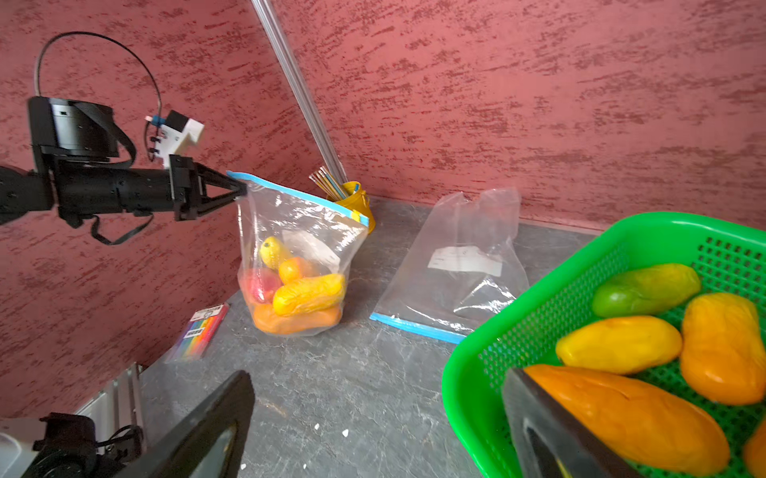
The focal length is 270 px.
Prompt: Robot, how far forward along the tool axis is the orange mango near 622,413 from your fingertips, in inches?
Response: Looks like 3.3 in.

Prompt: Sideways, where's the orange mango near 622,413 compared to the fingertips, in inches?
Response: Approximately 8.4 in to the right.

